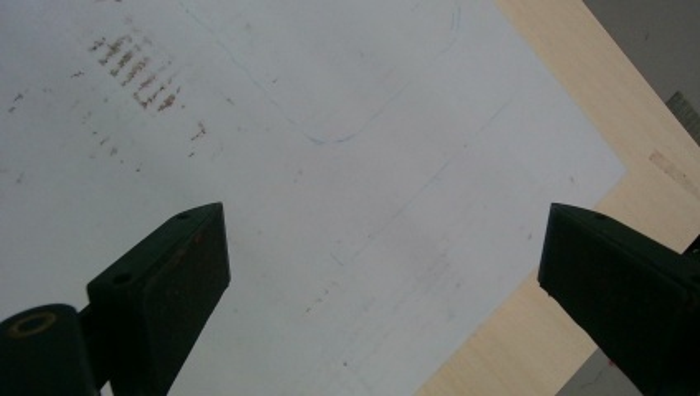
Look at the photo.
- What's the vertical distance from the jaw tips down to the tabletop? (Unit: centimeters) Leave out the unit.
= 18.6
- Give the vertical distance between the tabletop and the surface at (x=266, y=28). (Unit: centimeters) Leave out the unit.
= 0.0
